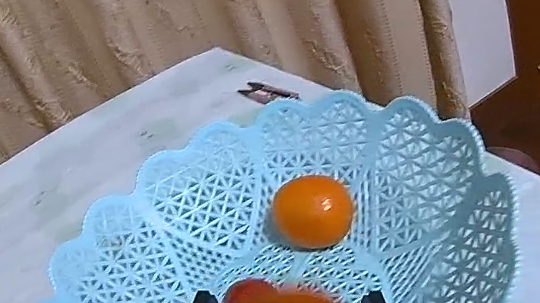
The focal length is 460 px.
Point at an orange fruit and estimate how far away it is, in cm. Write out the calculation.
Location: (312, 208)
Edge pixels: (271, 212), (353, 212)
Size in pixels = 353 - 271 = 82 px
True size ≈ 4.1 cm
Depth = focal length * true size / size in pixels = 460 * 4.1 / 82 = 23.0 cm
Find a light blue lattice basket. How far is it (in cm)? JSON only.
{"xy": [431, 231], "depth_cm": 19.4}
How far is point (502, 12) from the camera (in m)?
1.259
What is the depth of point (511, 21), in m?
1.293
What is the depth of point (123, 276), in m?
0.232
